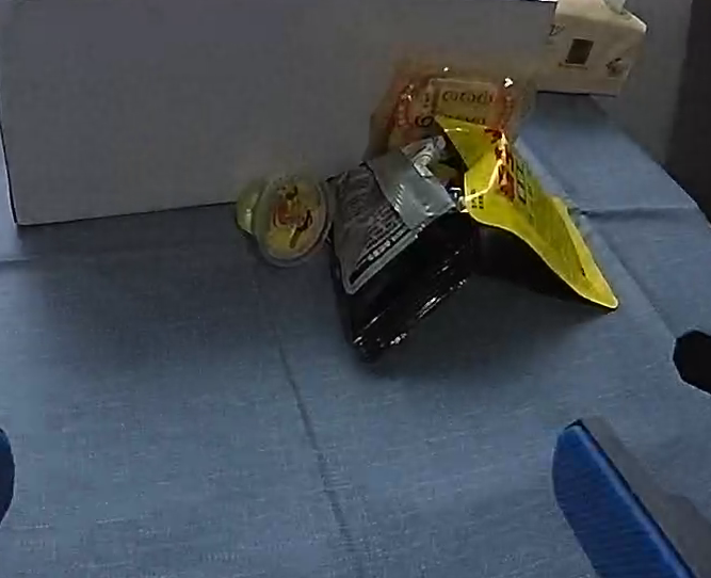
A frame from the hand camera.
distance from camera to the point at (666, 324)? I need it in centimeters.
33.8
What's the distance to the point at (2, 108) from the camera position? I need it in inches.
9.6
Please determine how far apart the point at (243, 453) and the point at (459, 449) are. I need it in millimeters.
87
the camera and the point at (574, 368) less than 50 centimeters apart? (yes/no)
yes
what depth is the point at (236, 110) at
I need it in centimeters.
29.3
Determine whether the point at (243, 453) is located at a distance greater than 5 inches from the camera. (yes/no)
yes
